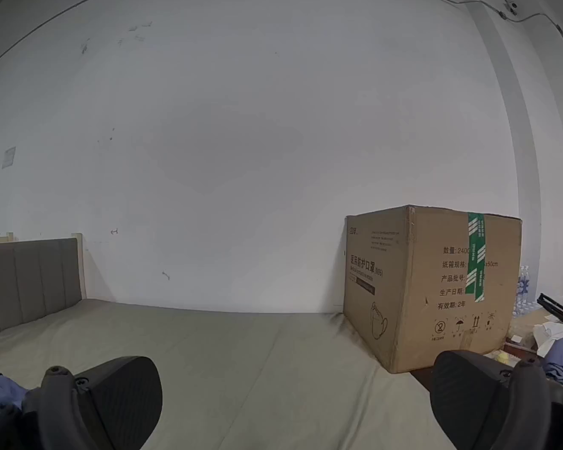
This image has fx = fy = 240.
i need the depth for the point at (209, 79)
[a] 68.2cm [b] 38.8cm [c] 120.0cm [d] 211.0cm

[c]

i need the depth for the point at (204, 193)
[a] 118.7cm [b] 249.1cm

[a]

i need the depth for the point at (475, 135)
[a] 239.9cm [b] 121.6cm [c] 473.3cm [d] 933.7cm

[b]

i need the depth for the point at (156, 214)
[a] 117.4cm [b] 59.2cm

[a]

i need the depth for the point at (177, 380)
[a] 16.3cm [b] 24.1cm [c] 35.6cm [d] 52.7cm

[d]

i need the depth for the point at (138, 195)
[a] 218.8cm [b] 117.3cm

[b]

